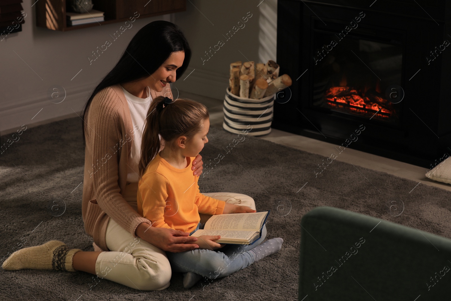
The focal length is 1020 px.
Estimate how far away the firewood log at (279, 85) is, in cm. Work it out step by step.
Opposite edges: (264, 95), (292, 81)
Physical span: about 19.1 cm
Apparent span = sqrt((292 - 264)^2 + (95 - 81)^2) = 31 px
Distance from the camera = focal length * physical span / apparent span = 1020 * 19.1 / 31 = 628.5 cm
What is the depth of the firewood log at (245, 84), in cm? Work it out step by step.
Opposite edges: (244, 74), (244, 97)
Physical span: about 14.0 cm
Apparent span = 97 - 74 = 23 px
Distance from the camera = focal length * physical span / apparent span = 1020 * 14.0 / 23 = 620.9 cm
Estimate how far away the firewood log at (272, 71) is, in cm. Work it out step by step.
Opposite edges: (270, 59), (272, 80)
Physical span: about 12.7 cm
Apparent span = sqrt((272 - 270)^2 + (80 - 59)^2) = 21 px
Distance from the camera = focal length * physical span / apparent span = 1020 * 12.7 / 21 = 616.9 cm
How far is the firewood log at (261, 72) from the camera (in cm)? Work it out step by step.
Opposite edges: (261, 63), (261, 78)
Physical span: about 9.4 cm
Apparent span = 78 - 63 = 15 px
Distance from the camera = focal length * physical span / apparent span = 1020 * 9.4 / 15 = 639.2 cm
